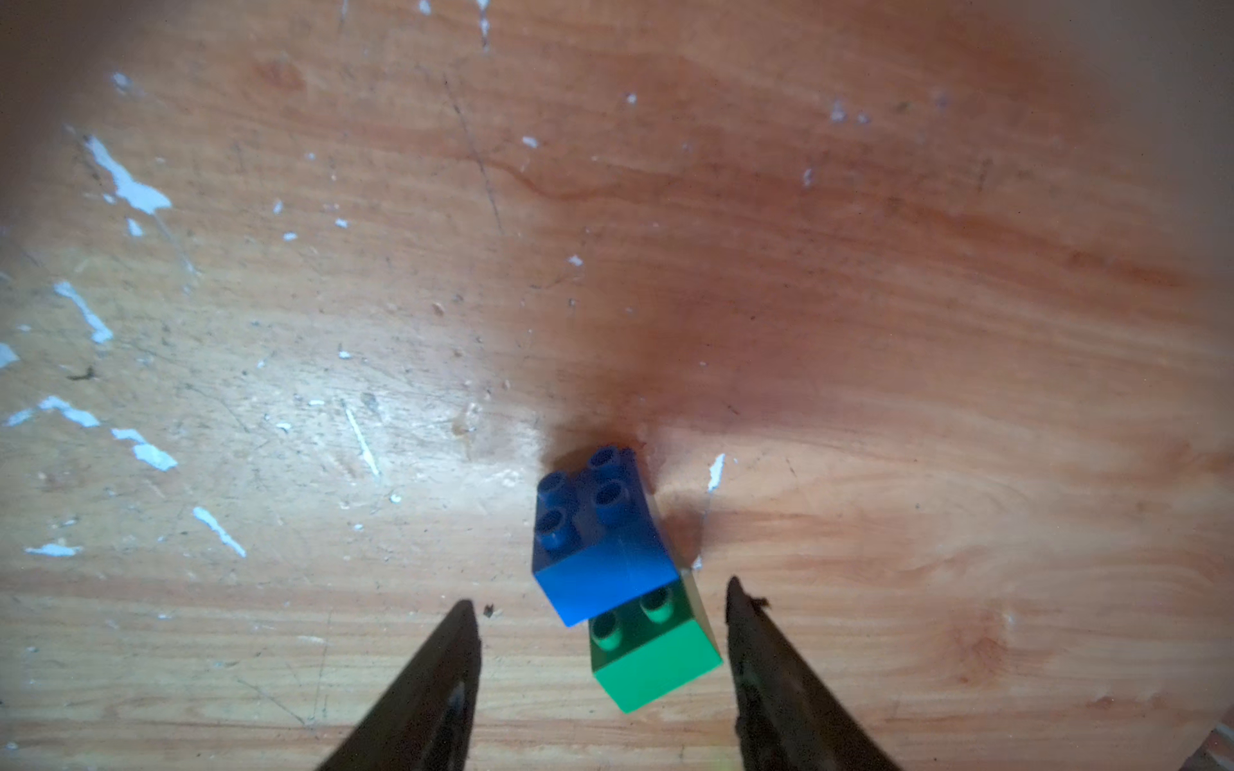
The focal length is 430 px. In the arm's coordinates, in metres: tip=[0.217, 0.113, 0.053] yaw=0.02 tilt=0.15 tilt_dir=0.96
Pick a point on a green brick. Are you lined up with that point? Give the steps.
Green brick: pixel (653, 644)
Spot straight below the gripper: (602, 579)
Error right in the image ≈ 0.014 m
Error up in the image ≈ -0.022 m
Image right, in the arm's axes = (cos(yaw), sin(yaw)) = (cos(0.02), sin(0.02)) = (1.000, 0.020)
Image up, in the arm's axes = (-sin(yaw), cos(yaw)) = (-0.020, 1.000)
Move = error right × image right + error up × image up = 0.014 × (1.000, 0.020) + (-0.022) × (-0.020, 1.000) = (0.014, -0.022) m
Target = tip + move = (0.217, 0.113) + (0.014, -0.022) = (0.231, 0.091) m
Distance to move = √(0.014² + (-0.022)²) = 0.026 m
Lined up (within 0.02 m)? 0.026 ≥ 0.02, so no
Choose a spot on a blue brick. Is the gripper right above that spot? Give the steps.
Blue brick: pixel (601, 560)
Spot straight below the gripper: (602, 579)
Error right in the image ≈ -0.001 m
Error up in the image ≈ 0.006 m
Image right, in the arm's axes = (cos(yaw), sin(yaw)) = (cos(0.02), sin(0.02)) = (1.000, 0.020)
Image up, in the arm's axes = (-sin(yaw), cos(yaw)) = (-0.020, 1.000)
Move = error right × image right + error up × image up = -0.001 × (1.000, 0.020) + 0.006 × (-0.020, 1.000) = (-0.001, 0.006) m
Target = tip + move = (0.217, 0.113) + (-0.001, 0.006) = (0.216, 0.119) m
Distance to move = √((-0.001)² + 0.006²) = 0.006 m
Lined up (within 0.02 m)? 0.006 < 0.02, so yes
